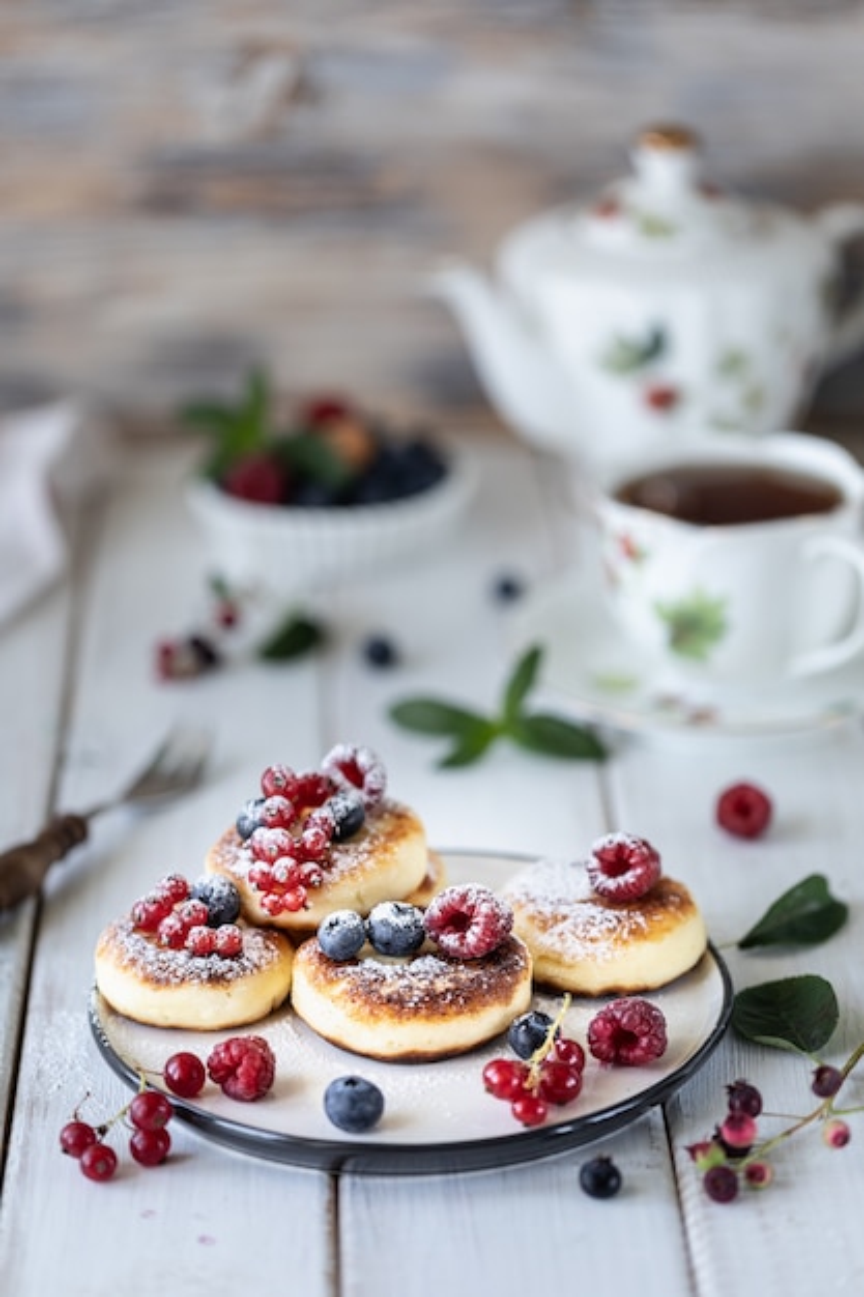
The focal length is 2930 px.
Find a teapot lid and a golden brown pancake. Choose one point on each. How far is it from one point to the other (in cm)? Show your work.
Teapot lid: pixel (664, 202), depth ≈ 114.0 cm
Golden brown pancake: pixel (411, 999), depth ≈ 74.3 cm
Gap across the image ≈ 28.0 cm
Depth gap = 114.0 - 74.3 = 39.7 cm
Total distance = √(gap across the image² + depth gap²) = √(28.0² + 39.7²) = 48.6 cm
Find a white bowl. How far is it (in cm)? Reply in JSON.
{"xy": [326, 533], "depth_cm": 112.7}
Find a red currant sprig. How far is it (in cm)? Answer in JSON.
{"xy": [539, 1076], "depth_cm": 72.8}
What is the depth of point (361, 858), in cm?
78.6
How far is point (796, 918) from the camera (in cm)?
84.2
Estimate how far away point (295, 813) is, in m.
0.800
